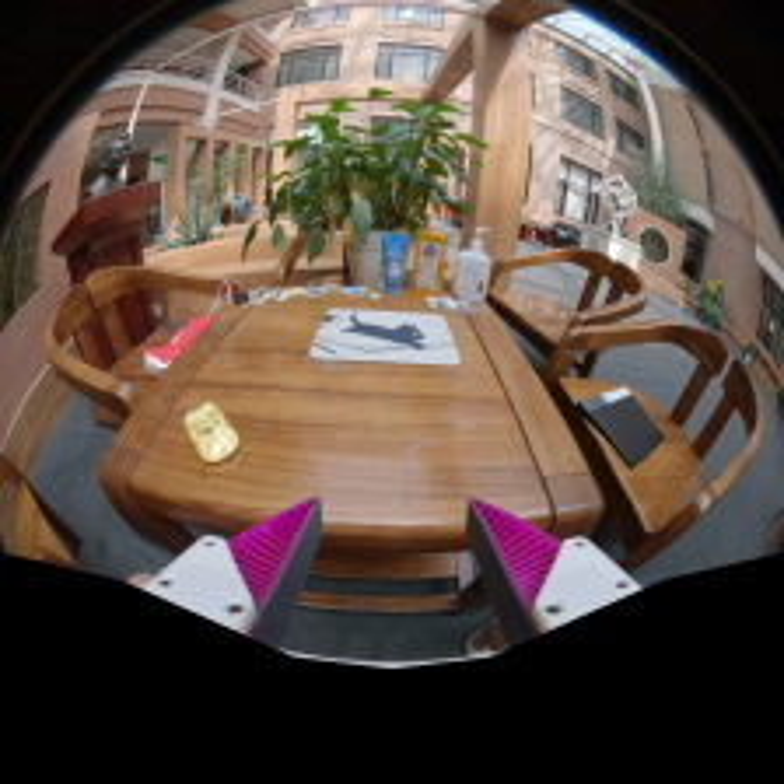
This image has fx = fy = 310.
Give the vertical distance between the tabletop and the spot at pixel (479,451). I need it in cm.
0

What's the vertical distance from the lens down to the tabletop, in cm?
27

